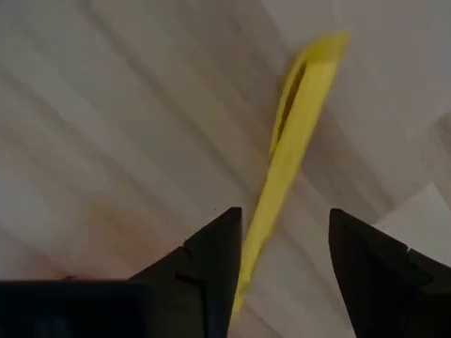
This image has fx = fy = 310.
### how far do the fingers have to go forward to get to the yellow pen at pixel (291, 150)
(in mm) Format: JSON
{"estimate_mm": 28}

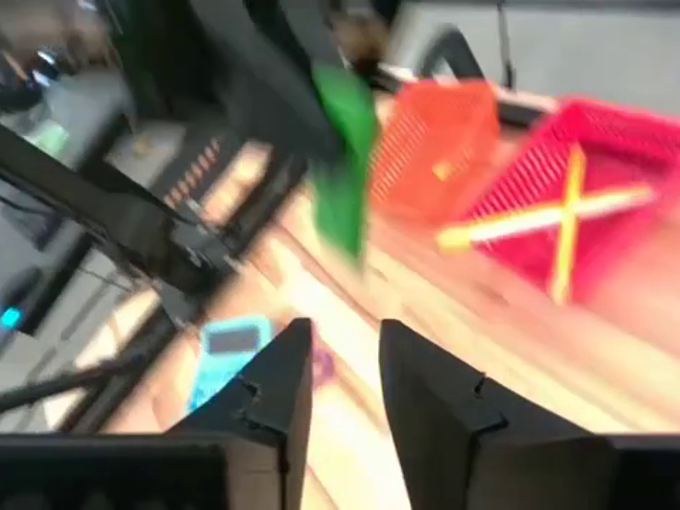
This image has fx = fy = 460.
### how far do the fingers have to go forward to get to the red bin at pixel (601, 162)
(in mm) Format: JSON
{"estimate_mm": 299}

